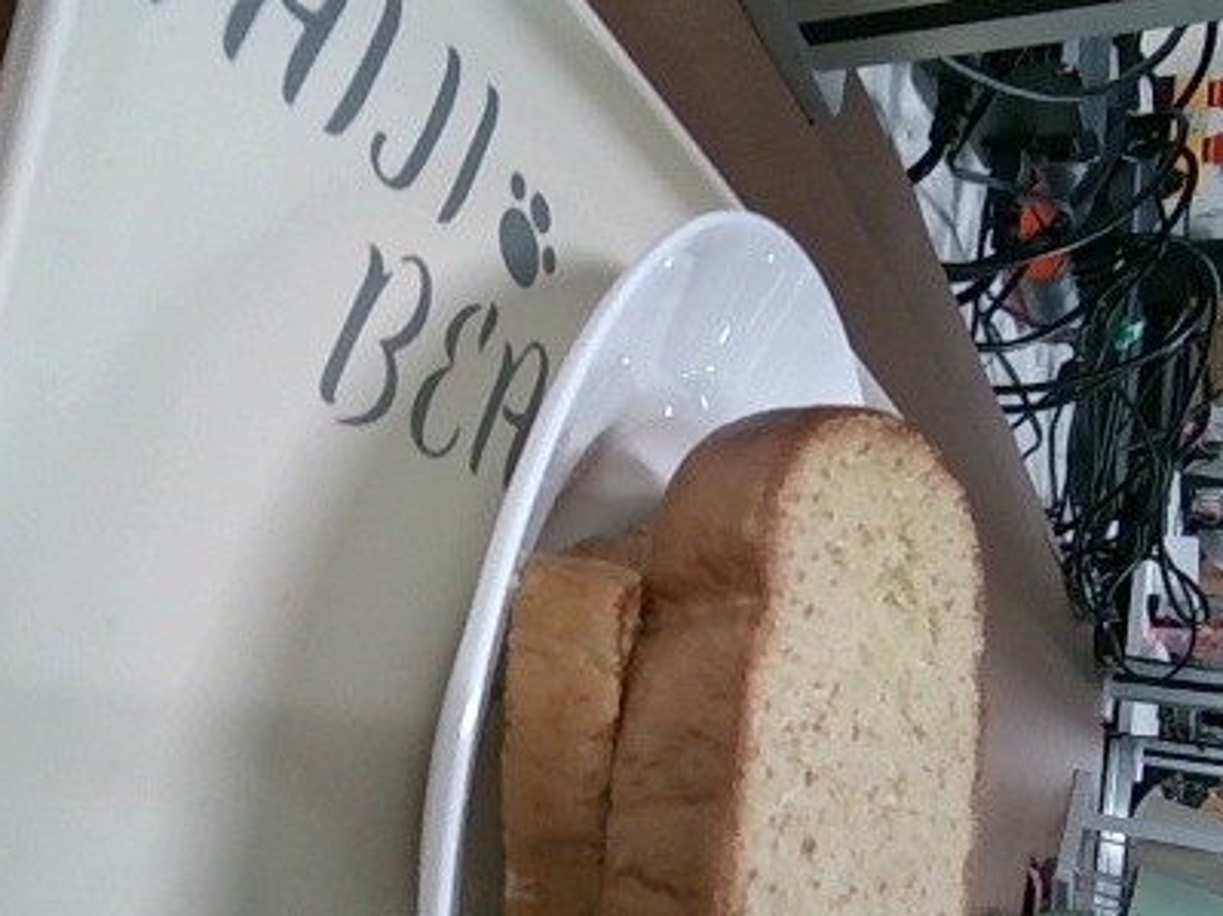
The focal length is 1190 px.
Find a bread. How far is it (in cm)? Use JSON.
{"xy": [574, 611], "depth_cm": 16.3}
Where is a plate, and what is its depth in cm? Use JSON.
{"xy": [718, 332], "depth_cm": 22.6}
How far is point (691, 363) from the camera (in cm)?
22.7
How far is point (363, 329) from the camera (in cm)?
17.8
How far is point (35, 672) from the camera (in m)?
0.133
